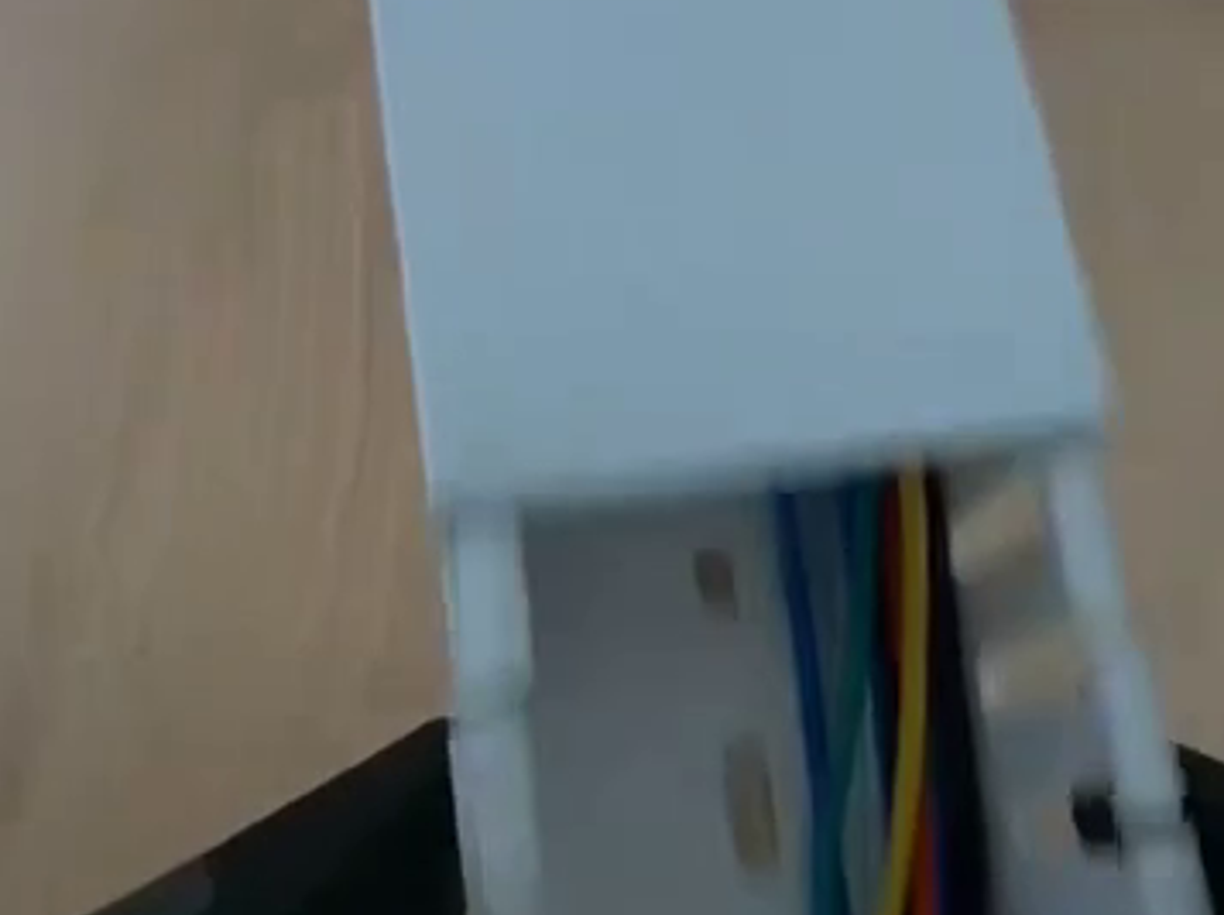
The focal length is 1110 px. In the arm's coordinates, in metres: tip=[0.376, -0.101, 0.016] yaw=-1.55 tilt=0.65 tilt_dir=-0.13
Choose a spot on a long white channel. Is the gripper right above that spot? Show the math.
Long white channel: at (732, 221)
Spot straight below the gripper: (789, 766)
Offset right in the image ≈ -0.011 m
Offset up in the image ≈ 0.034 m
Image right, in the arm's axes = (cos(yaw), sin(yaw)) = (cos(-1.55), sin(-1.55)) = (0.021, -1.000)
Image up, in the arm's axes = (-sin(yaw), cos(yaw)) = (1.000, 0.021)
Move = offset right * image right + offset up * image up = -0.011 * (0.021, -1.000) + 0.034 * (1.000, 0.021) = (0.034, 0.012) m
Goal = tip + move = (0.376, -0.101) + (0.034, 0.012) = (0.410, -0.089) m
Length of the move = sqrt(0.034^2 + 0.012^2) = 0.036 m
Lined up (within 0.02 m)? 0.036 >= 0.02, so no
